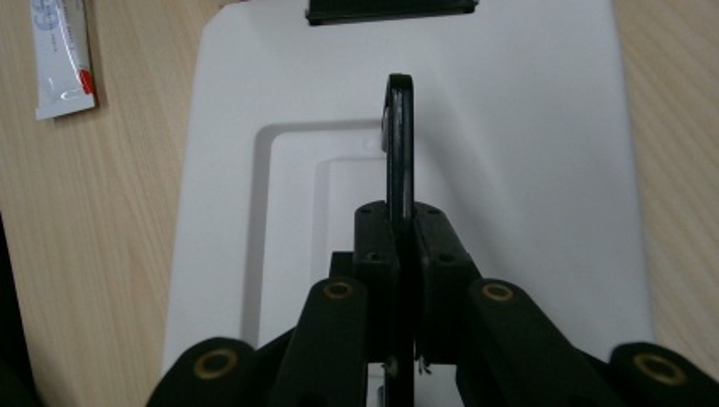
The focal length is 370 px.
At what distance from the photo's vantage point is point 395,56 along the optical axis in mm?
168

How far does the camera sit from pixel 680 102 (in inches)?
6.19

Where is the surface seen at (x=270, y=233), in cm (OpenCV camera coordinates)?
(-4.0, 1.3, 16.6)

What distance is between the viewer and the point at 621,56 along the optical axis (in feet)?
0.536

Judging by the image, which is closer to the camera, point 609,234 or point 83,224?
point 609,234

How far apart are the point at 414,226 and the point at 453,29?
0.119m

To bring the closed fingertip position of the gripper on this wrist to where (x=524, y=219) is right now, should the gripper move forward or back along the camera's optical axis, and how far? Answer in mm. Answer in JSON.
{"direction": "forward", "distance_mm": 46}

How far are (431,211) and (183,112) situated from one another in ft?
0.504

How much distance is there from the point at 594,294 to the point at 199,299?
16.7 cm

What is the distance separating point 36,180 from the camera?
20.1 centimetres

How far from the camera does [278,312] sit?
0.526 ft

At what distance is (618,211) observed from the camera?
0.502 ft

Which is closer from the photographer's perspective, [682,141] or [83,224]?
[682,141]

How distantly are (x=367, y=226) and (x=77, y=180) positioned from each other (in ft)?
0.614

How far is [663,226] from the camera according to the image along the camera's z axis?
150 mm

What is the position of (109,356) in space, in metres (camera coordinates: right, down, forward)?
(-0.120, 0.074, 0.176)

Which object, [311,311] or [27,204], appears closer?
[311,311]

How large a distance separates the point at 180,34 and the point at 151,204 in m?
0.096

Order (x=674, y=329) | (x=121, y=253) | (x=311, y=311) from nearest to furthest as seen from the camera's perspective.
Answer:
(x=311, y=311), (x=674, y=329), (x=121, y=253)

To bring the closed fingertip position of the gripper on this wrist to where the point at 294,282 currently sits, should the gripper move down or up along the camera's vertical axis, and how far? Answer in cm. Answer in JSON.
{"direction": "down", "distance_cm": 2.8}

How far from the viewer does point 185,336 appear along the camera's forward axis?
0.161 m

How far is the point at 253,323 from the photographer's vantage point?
15.8 centimetres

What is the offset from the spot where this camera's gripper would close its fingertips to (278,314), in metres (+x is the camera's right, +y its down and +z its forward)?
(-0.044, 0.042, 0.048)

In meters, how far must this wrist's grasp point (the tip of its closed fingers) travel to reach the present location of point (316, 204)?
0.059

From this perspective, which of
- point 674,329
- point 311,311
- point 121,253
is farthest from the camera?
point 121,253

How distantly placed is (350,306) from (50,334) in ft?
0.652

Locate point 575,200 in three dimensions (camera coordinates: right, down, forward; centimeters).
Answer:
(9.2, -0.1, 15.6)
